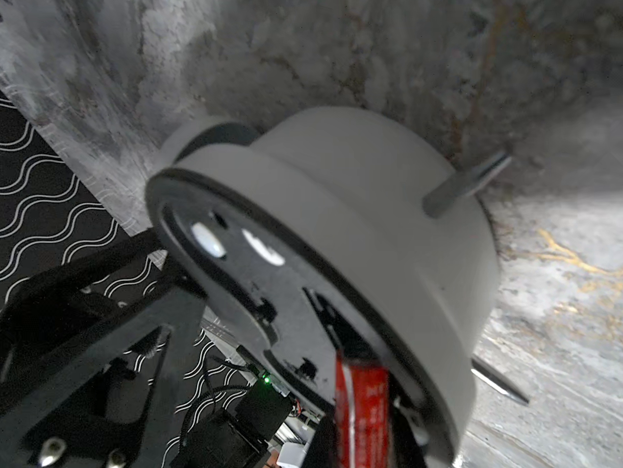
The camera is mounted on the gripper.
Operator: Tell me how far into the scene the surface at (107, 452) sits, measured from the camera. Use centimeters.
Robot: 13.8 centimeters
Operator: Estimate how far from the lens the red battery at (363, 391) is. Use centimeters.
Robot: 7.5 centimeters
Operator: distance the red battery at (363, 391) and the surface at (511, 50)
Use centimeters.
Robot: 7.6 centimeters
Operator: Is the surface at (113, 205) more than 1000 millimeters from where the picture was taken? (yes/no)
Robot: No
